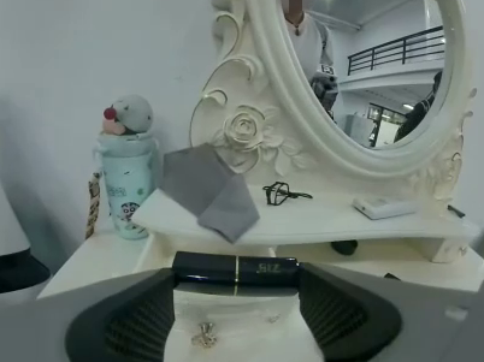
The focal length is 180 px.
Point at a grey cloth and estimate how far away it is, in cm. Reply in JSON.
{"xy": [199, 181], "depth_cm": 24.0}
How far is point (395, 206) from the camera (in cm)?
25.7
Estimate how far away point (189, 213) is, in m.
0.213
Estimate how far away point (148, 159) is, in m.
0.255
